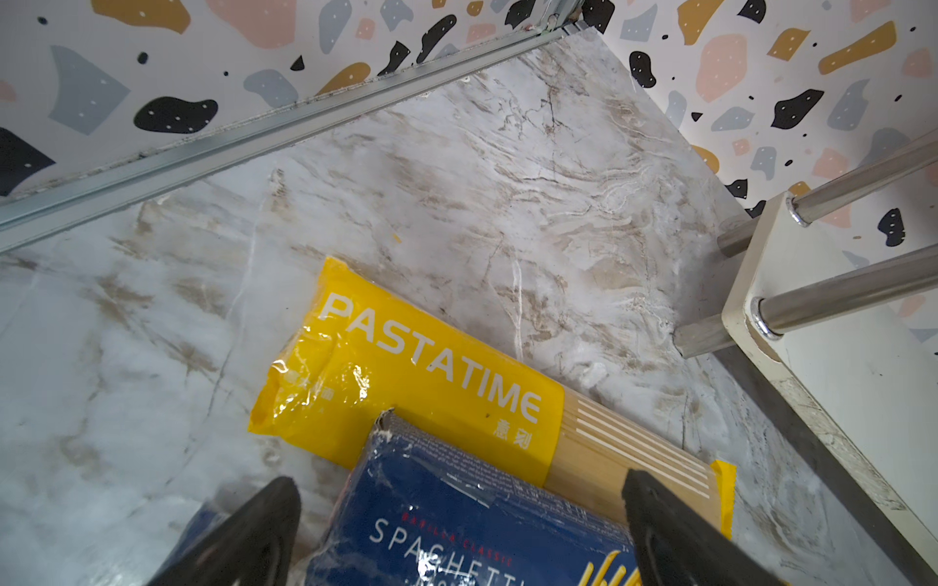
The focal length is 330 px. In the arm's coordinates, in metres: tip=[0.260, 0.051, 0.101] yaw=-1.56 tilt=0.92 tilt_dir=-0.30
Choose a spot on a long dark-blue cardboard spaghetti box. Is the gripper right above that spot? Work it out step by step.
Long dark-blue cardboard spaghetti box: at (456, 537)
Where the gripper would land: (415, 485)
Gap right in the picture ~ 0.019 m
Gap up in the picture ~ -0.018 m
Picture right, in the arm's axes = (cos(yaw), sin(yaw)) = (cos(-1.56), sin(-1.56)) = (0.011, -1.000)
Picture up, in the arm's axes = (-sin(yaw), cos(yaw)) = (1.000, 0.011)
Move = gap right * picture right + gap up * picture up = 0.019 * (0.011, -1.000) + (-0.018) * (1.000, 0.011) = (-0.018, -0.019) m
Target = tip + move = (0.260, 0.051) + (-0.018, -0.019) = (0.242, 0.032) m
Distance to move = sqrt((-0.018)**2 + (-0.019)**2) = 0.026 m
Lined up (within 0.02 m)? 0.026 >= 0.02, so no
